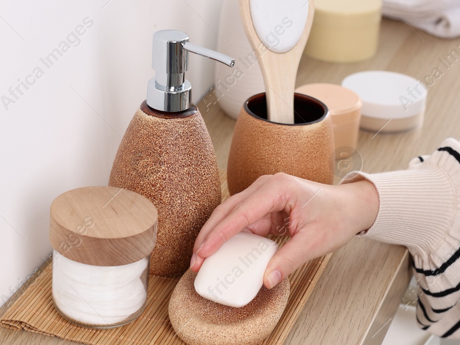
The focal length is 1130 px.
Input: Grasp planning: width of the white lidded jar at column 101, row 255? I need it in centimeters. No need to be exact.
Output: It's about 7 cm across.
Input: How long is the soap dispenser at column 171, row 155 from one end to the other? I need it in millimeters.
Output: around 183 mm
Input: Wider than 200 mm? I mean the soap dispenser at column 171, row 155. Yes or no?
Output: no
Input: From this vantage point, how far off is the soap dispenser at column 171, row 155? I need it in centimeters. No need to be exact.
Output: 84 cm or so.
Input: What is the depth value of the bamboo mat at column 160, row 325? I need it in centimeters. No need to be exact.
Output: Close to 84 cm.
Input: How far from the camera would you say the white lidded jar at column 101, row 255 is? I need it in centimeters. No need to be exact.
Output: The white lidded jar at column 101, row 255 sits about 77 cm away.
